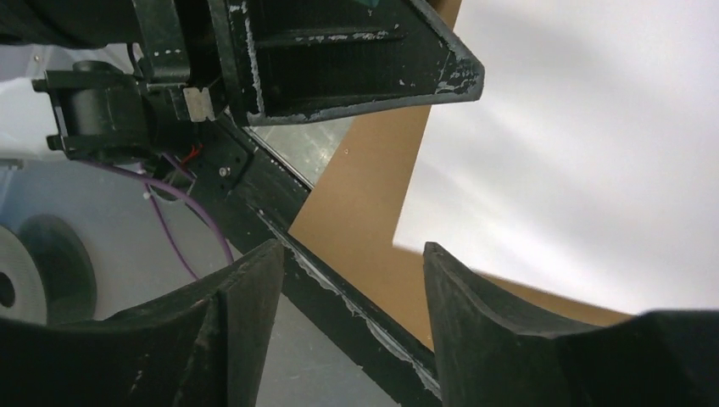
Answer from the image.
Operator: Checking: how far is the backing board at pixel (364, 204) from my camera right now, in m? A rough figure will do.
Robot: I'd say 0.38 m.
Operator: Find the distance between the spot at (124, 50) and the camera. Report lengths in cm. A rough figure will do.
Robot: Around 46 cm.
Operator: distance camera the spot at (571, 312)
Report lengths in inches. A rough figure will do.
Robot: Depth: 13 in.
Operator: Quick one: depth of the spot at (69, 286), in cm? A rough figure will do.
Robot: That's 57 cm.
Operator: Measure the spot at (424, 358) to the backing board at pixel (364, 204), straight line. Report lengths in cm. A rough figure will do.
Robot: My estimate is 17 cm.
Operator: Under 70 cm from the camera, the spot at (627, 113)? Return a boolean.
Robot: true
